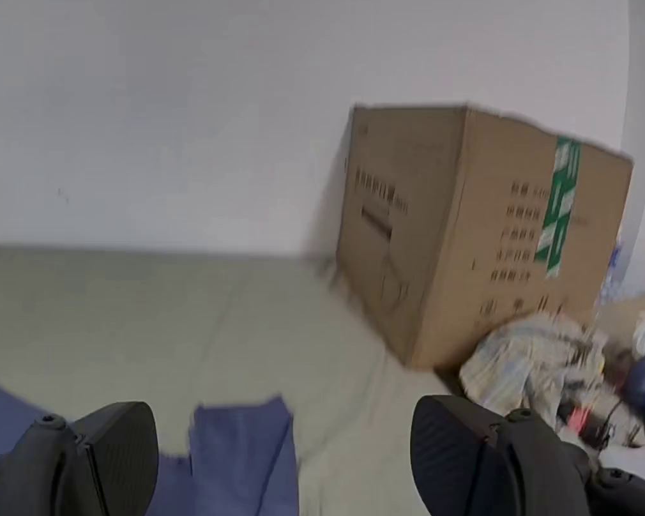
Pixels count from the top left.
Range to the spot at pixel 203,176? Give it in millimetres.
Around 1059 mm
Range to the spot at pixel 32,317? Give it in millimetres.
Around 626 mm
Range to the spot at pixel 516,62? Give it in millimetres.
Around 1117 mm
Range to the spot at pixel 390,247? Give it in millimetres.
Around 815 mm
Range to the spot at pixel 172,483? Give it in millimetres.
Around 375 mm
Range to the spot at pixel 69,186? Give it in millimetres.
Around 960 mm
